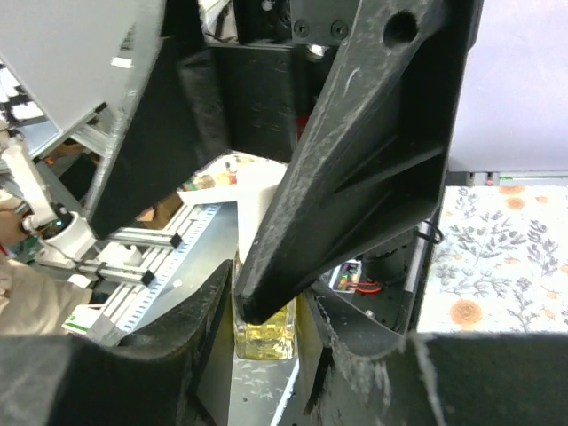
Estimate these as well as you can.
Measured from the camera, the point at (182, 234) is 34.2 inches away.
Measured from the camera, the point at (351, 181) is 4.2 inches away.
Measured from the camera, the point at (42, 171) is 72.3 inches away.
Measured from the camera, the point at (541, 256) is 21.1 inches away.
